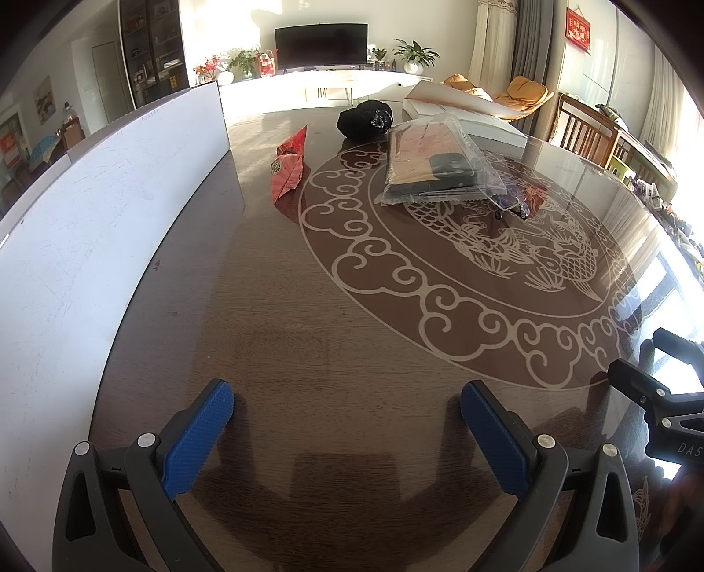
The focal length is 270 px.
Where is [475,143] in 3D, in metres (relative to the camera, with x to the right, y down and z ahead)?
(0.196, -0.244, 0.319)

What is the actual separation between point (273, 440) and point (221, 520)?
0.158ft

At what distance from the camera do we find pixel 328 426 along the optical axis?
11.1 centimetres

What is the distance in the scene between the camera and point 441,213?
0.199 m

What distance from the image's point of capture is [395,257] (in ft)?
0.555

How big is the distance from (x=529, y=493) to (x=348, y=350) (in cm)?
10.3

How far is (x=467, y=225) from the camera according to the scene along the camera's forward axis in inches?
7.52

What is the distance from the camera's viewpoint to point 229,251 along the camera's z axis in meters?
0.176

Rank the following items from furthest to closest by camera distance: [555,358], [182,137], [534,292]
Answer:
[182,137], [534,292], [555,358]

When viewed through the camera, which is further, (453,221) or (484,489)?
(453,221)

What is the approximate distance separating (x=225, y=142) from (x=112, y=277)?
0.245 metres

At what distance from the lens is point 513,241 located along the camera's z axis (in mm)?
183

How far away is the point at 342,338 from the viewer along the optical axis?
13.7 centimetres

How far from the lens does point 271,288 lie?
0.512 ft

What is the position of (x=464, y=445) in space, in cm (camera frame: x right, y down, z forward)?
(5.4, 6.4, 10.3)

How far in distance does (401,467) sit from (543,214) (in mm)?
267

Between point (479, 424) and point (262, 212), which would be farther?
point (262, 212)

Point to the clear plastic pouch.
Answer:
(436, 163)
